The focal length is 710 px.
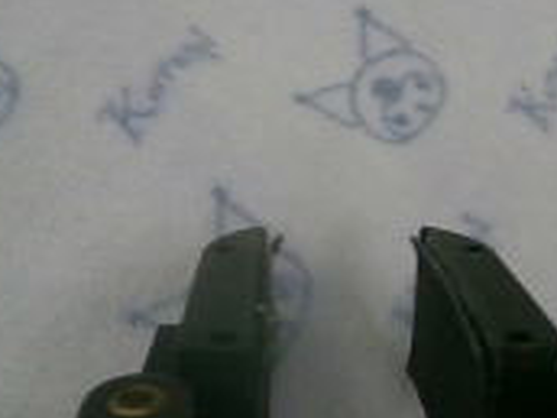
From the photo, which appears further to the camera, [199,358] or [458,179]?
[458,179]

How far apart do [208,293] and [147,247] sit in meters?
0.037

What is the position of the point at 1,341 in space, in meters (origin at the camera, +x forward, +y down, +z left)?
(0.102, 0.020, 0.041)

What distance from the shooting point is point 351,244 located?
0.142m

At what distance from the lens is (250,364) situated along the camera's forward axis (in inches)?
2.98

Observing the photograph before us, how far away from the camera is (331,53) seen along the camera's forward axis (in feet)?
0.549

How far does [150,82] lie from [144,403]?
8.7cm

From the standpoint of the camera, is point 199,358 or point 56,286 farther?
point 56,286

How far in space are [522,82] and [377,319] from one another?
8.3 cm

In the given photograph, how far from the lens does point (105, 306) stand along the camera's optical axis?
11.2 centimetres

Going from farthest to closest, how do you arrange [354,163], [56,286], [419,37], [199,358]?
[419,37] > [354,163] > [56,286] > [199,358]

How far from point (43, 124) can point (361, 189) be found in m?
0.066

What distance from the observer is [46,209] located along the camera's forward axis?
0.391 feet

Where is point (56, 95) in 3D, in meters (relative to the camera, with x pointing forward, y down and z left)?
(0.133, -0.021, 0.042)

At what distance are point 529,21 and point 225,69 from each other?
88 mm

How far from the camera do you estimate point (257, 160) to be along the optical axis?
144mm

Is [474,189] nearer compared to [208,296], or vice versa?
[208,296]

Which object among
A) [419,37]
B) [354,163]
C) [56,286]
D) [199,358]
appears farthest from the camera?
[419,37]

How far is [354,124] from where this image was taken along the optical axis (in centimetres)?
16.2

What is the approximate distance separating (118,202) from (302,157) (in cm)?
4.3

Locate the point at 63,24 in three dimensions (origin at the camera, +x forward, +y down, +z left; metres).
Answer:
(0.144, -0.037, 0.044)

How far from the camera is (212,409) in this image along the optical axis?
2.98 inches

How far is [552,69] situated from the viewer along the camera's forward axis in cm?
18.5
